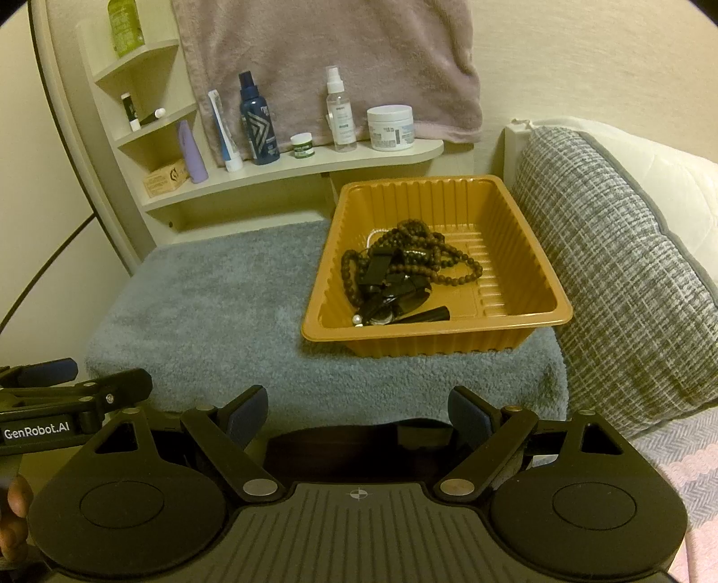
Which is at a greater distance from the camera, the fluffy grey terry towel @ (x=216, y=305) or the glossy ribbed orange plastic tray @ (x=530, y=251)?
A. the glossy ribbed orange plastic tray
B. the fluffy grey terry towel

B

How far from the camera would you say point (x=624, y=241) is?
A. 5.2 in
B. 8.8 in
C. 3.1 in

B

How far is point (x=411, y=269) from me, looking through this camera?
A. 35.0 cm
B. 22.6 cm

A

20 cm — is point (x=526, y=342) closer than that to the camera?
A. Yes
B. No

B

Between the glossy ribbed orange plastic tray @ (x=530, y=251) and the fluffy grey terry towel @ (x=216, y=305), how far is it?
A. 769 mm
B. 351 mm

B

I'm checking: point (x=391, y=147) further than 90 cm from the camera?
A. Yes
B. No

B

